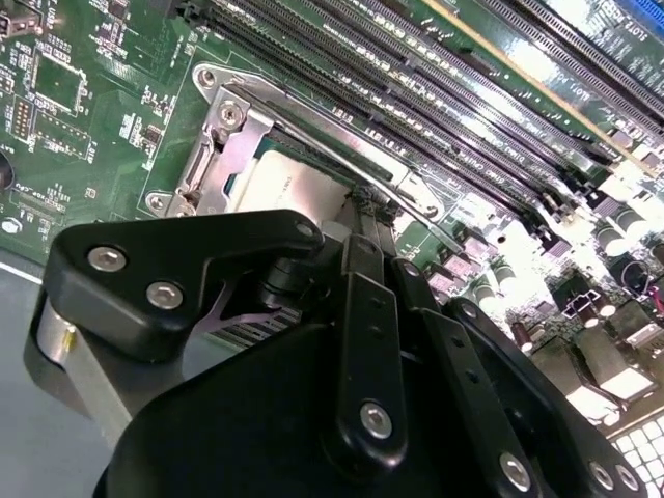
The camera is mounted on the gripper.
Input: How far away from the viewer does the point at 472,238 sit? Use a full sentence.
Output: The estimated depth of the point at 472,238 from the camera is 16.0 centimetres.
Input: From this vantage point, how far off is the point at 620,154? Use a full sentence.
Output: The point at 620,154 sits 12.6 centimetres from the camera.
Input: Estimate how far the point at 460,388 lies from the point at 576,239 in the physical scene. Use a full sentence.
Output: Between the point at 576,239 and the point at 460,388, the distance is 9.6 centimetres.
